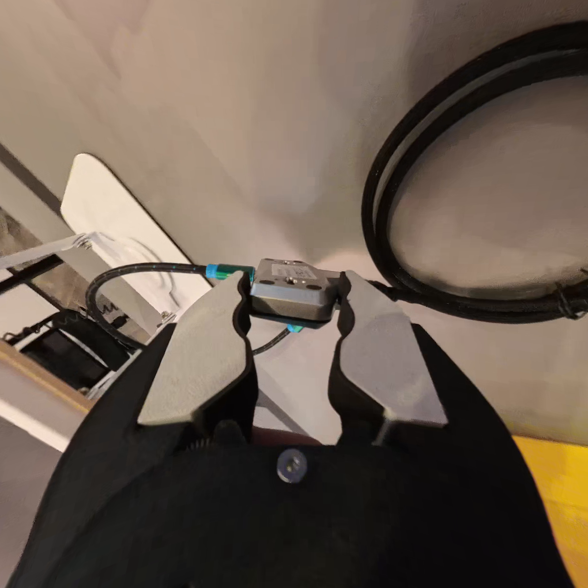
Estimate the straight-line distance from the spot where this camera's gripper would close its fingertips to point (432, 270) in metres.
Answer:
0.096

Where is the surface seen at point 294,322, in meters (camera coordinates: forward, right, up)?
(0.118, 0.000, -0.013)

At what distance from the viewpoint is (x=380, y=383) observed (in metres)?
0.069

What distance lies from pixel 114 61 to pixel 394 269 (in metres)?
0.236

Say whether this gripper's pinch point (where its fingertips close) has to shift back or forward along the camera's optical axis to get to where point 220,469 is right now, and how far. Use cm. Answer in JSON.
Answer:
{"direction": "back", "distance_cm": 9.4}

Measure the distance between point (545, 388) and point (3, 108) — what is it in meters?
0.543

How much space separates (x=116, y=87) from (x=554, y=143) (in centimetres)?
26.3

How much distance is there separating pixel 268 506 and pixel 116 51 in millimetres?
253

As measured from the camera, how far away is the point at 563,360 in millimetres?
168

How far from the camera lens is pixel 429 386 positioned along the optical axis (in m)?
0.068

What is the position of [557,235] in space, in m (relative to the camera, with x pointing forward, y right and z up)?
(0.126, 0.135, 0.030)

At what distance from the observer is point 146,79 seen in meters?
0.164

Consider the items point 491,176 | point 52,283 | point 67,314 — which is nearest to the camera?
point 491,176

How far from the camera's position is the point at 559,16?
0.087 m

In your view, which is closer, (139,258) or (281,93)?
(281,93)

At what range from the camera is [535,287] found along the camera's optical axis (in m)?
0.146

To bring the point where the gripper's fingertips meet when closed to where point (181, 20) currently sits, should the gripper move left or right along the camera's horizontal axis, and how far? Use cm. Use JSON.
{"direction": "left", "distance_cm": 6.1}

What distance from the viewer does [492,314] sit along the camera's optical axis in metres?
0.149

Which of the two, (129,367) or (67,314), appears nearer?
(129,367)

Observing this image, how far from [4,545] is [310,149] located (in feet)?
1.406

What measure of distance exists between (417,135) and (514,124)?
0.039 meters

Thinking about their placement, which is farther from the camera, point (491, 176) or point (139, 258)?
point (139, 258)

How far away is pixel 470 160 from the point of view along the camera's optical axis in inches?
4.80

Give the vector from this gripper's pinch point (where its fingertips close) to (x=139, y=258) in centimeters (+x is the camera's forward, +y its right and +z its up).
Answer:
(15.5, -18.7, 3.3)

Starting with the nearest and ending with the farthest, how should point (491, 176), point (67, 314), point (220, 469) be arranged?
point (220, 469), point (491, 176), point (67, 314)

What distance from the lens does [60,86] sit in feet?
0.645

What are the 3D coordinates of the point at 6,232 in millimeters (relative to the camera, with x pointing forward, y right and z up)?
(2499, -2911, 625)
